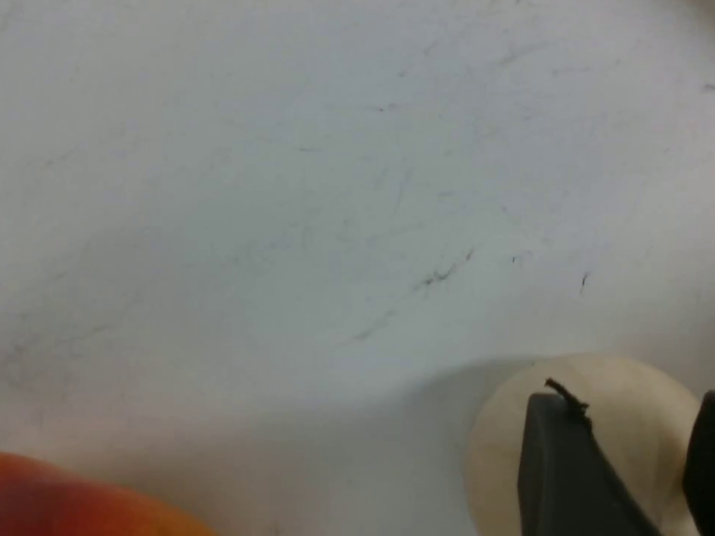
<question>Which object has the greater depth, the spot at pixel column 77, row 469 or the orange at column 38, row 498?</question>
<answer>spot at pixel column 77, row 469</answer>
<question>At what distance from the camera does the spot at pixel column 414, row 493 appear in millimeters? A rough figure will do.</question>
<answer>159</answer>
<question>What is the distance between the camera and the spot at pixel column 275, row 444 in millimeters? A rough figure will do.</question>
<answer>160</answer>
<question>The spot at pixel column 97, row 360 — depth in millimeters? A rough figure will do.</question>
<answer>162</answer>
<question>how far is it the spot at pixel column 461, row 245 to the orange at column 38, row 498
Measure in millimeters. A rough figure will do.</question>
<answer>100</answer>
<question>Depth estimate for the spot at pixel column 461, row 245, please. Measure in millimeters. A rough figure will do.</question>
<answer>155</answer>
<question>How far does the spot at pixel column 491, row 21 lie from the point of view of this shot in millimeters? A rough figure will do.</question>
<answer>153</answer>
